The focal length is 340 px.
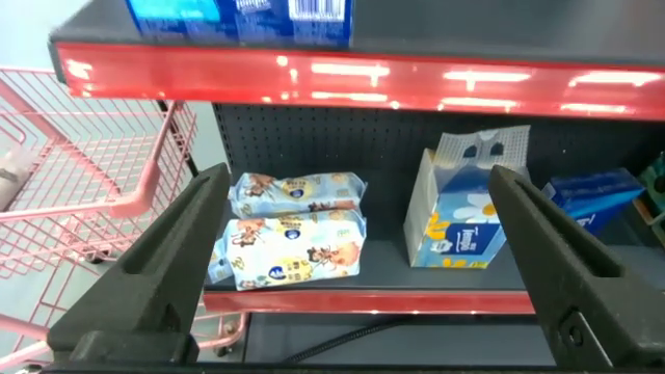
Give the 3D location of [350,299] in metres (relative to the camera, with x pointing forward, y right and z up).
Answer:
(0.587, 0.028, -0.191)

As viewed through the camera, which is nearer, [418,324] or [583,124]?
[583,124]

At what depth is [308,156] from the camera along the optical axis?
76.5cm

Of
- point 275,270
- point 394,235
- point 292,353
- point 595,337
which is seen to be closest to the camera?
point 595,337

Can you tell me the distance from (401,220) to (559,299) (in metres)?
0.598

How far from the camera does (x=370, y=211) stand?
69.4 cm

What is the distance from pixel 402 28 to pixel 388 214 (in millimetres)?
444

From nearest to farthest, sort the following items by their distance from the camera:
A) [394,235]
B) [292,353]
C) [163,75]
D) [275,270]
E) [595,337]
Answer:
[595,337] → [163,75] → [275,270] → [394,235] → [292,353]

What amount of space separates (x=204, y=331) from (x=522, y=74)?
994 mm

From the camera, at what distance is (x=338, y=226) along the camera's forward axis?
0.542 metres

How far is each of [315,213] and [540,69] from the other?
0.383 m

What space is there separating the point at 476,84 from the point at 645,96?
131 millimetres

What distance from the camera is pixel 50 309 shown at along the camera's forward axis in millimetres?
1061

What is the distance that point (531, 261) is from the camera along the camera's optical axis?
0.340 feet

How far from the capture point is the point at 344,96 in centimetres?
26.9

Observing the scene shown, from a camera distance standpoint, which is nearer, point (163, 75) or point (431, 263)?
point (163, 75)

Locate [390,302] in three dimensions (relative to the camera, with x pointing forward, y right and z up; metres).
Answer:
(0.589, 0.095, -0.198)

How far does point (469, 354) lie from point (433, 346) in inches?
3.57

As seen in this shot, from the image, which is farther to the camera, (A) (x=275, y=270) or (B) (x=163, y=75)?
(A) (x=275, y=270)

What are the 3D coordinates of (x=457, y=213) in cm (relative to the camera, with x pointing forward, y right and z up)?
(49.5, 17.7, -3.7)

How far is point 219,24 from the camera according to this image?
0.251m

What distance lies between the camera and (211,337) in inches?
37.11

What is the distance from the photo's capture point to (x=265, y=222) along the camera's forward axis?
0.543m
